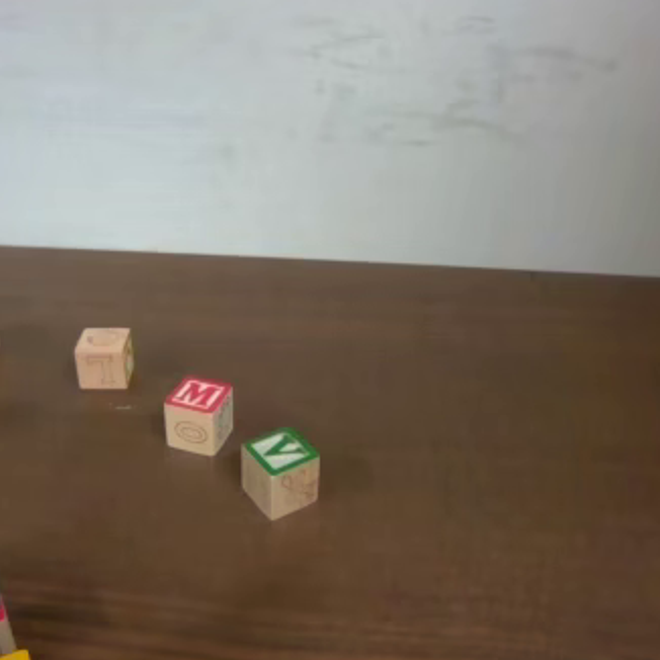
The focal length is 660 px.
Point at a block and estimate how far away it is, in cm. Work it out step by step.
Pixel: (278, 456)
Opposite edges: (266, 436), (297, 509)
Size in pixels = sqrt((297 - 266)^2 + (509 - 436)^2) = 79 px
Actual size ≈ 4.0 cm
Distance = focal length * actual size / size in pixels = 660 * 4.0 / 79 = 33.4 cm
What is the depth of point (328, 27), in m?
0.533
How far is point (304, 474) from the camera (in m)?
0.333
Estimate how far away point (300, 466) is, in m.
0.330
